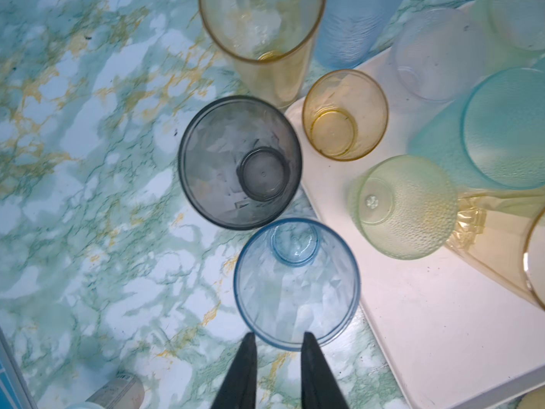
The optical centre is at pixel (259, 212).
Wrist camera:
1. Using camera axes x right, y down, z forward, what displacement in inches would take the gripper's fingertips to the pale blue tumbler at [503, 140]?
(6.3, -3.5, 3.4)
